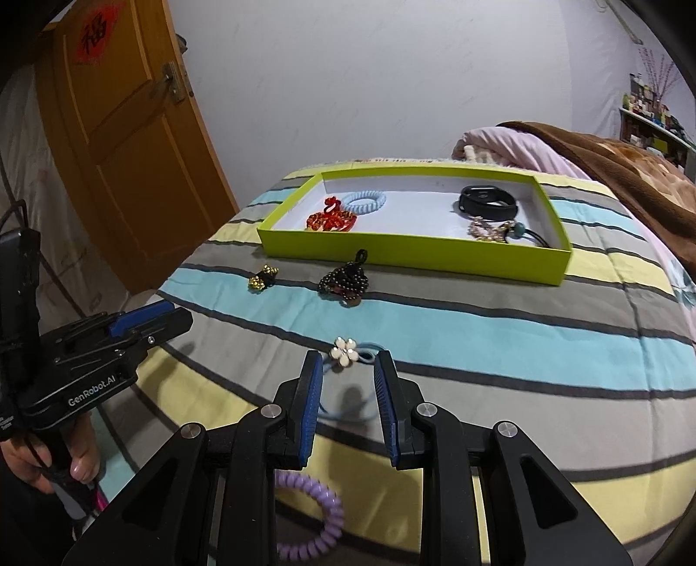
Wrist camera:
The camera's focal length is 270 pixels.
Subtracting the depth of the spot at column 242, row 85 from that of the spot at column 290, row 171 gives 13 in.
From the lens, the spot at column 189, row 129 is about 28 in away.
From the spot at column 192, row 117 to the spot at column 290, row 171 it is 24 in.
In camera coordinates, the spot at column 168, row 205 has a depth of 37 in.
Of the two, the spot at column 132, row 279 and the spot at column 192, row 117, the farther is the spot at column 132, row 279.
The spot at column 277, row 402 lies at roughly 3 in from the camera.
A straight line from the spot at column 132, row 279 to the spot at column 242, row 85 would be 50 in long.
